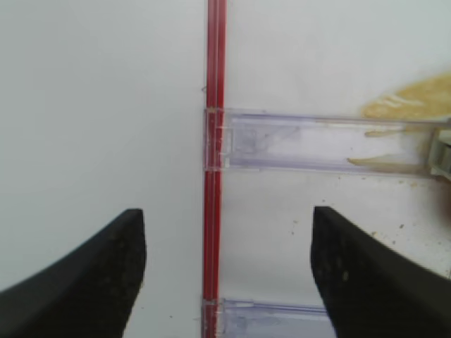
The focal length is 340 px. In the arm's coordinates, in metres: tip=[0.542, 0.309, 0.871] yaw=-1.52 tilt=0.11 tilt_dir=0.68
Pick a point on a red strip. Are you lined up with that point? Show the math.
Red strip: at (213, 253)
Where the gripper would land: (236, 152)
Gap right in the image: about -0.016 m
Gap up in the image: about -0.074 m
Image right, in the arm's axes = (cos(yaw), sin(yaw)) = (cos(-1.52), sin(-1.52)) = (0.051, -0.999)
Image up, in the arm's axes = (-sin(yaw), cos(yaw)) = (0.999, 0.051)
Move = gap right * image right + gap up * image up = -0.016 * (0.051, -0.999) + (-0.074) * (0.999, 0.051) = (-0.075, 0.012) m
New position = tip + move = (0.542, 0.309) + (-0.075, 0.012) = (0.467, 0.321) m
Distance to move = sqrt((-0.075)^2 + 0.012^2) = 0.076 m
Lined up (within 0.02 m)? 0.076 >= 0.02, so no
